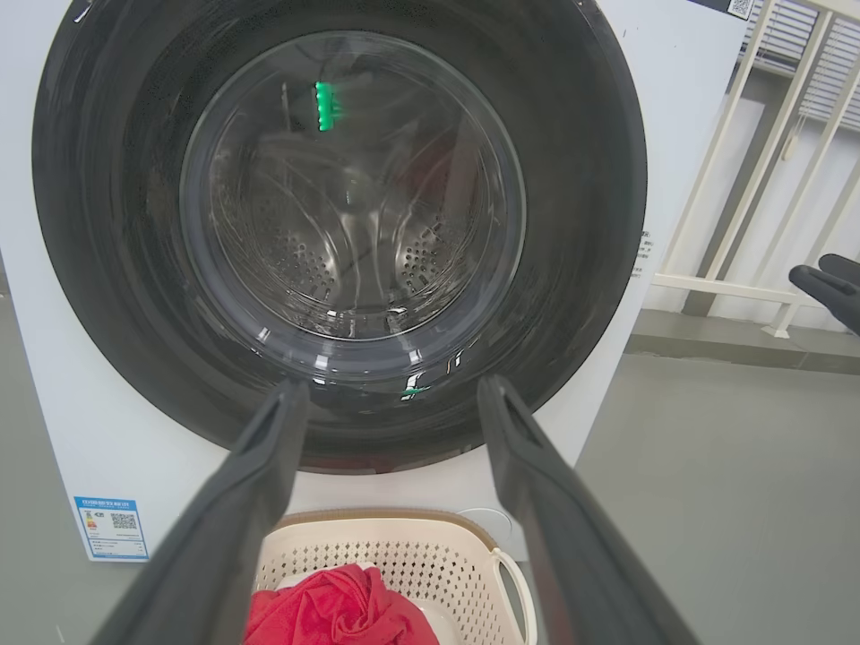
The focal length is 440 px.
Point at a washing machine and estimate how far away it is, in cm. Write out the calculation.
Position in the image: (339, 193)
Edges: (9, 280), (649, 280)
Apparent size = 649 - 9 = 640 px
Actual size ~ 60.4 cm
Distance from the camera = focal length * actual size / apparent size = 440 * 60.4 / 640 = 41.5 cm
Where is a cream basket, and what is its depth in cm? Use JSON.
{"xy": [434, 552], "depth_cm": 55.9}
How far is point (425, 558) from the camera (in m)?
0.563
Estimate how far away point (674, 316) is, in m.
1.667
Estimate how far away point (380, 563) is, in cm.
55.9
